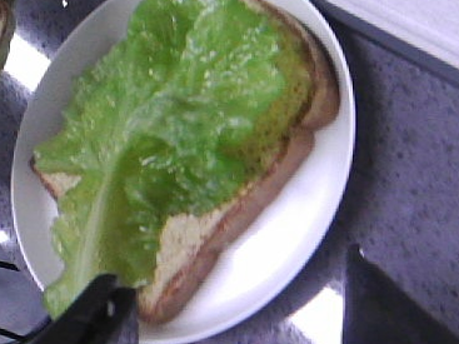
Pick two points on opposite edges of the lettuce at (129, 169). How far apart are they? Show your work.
Actual size ≈ 14.0 cm
Opposite edges: (58, 255), (261, 13)
Size in the image = √((261 - 58)² + (255 - 13)²) = 316 px
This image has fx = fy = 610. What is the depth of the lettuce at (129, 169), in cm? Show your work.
Depth = focal length × actual size / size in the image = 610 × 14.0 / 316 = 27.0 cm
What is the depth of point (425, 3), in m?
0.261
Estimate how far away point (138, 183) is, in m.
0.270
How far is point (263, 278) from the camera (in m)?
0.258
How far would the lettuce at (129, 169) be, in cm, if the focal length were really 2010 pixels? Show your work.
Depth = focal length × actual size / size in the image = 2010 × 14.0 / 316 = 89.1 cm
